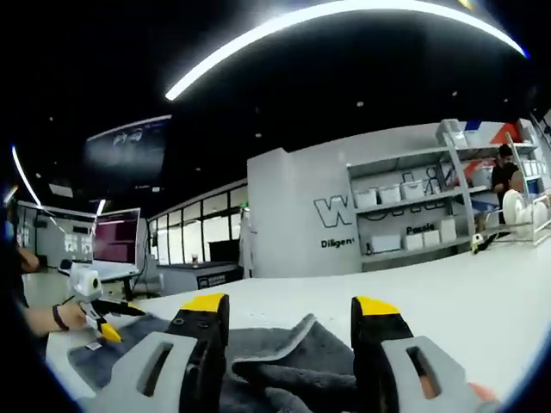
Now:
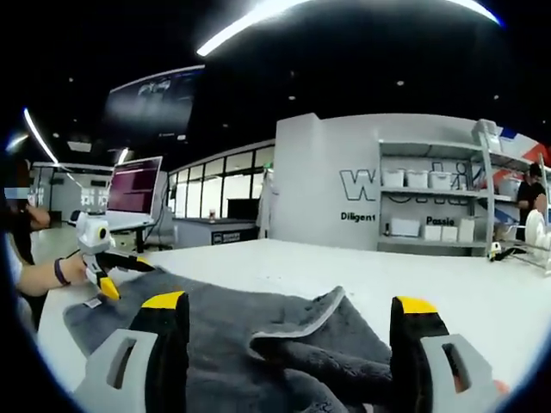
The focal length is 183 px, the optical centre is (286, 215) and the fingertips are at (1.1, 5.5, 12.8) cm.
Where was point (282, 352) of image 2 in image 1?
[260, 374]
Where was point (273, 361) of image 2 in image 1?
[254, 383]
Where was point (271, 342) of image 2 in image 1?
[249, 366]
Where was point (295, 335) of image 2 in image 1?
[269, 359]
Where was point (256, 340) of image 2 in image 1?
[236, 365]
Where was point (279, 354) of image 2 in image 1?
[258, 376]
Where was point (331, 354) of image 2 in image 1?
[300, 371]
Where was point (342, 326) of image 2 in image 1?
[317, 348]
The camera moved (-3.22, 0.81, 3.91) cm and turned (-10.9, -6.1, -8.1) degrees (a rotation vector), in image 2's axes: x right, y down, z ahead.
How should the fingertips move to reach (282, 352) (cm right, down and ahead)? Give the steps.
In image 1: (260, 374)
Lens distortion: too large to triangulate
Estimated depth ≈ 14.6 cm
Right of the camera ≈ -0.3 cm
Down from the camera ≈ 13.8 cm
Offset = (right, down, depth) - fingertips = (-0.3, 13.8, 14.6) - (1.1, 5.5, 12.8) = (-1.4, 8.3, 1.8) cm
Between the fingers? no
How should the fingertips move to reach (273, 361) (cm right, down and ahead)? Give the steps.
In image 1: (254, 383)
Lens distortion: too large to triangulate
Estimated depth ≈ 15.3 cm
Right of the camera ≈ -1.4 cm
Down from the camera ≈ 16.1 cm
Offset = (right, down, depth) - fingertips = (-1.4, 16.1, 15.3) - (1.1, 5.5, 12.8) = (-2.5, 10.6, 2.5) cm
Between the fingers? no
